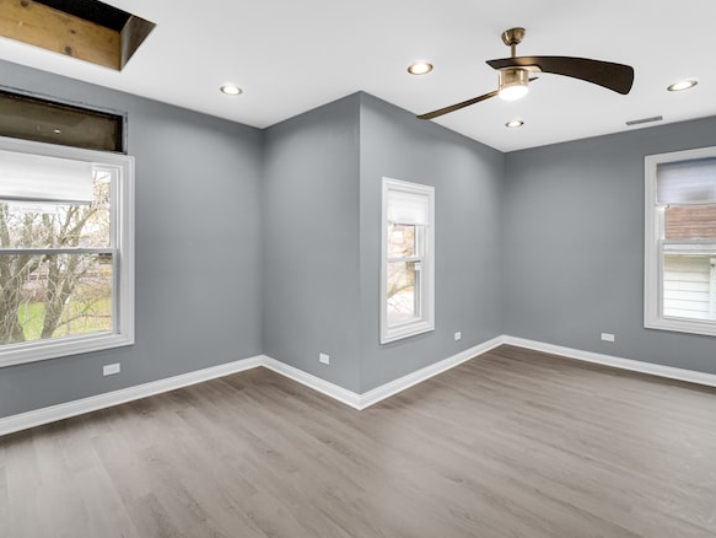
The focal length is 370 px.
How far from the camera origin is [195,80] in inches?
118

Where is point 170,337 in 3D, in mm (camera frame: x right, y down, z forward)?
(-1859, 673, 3537)

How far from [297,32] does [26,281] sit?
282cm

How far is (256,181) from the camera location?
4200 mm

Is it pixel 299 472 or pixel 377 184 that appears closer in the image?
pixel 299 472

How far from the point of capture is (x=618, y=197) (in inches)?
177

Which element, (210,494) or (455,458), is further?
(455,458)

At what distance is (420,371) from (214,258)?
2.51 meters

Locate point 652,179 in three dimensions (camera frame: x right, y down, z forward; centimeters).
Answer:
(333, -101, 426)

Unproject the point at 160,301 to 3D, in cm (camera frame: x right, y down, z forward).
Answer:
(-192, 32, 347)

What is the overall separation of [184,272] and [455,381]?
9.95ft

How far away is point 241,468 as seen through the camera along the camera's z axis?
2345mm

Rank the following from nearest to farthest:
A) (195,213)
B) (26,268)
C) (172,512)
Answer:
(172,512) < (26,268) < (195,213)

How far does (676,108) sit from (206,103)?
458 cm

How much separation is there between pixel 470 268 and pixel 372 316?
194cm

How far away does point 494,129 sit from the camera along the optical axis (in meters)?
4.34

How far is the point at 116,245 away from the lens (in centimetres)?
322

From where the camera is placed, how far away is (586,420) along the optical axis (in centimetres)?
309

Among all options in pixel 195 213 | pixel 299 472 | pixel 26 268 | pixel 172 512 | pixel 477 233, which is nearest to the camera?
pixel 172 512

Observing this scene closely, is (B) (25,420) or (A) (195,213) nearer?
(B) (25,420)

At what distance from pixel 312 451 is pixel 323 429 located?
313 mm

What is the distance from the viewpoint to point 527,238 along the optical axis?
5.23 meters

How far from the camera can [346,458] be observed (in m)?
2.48
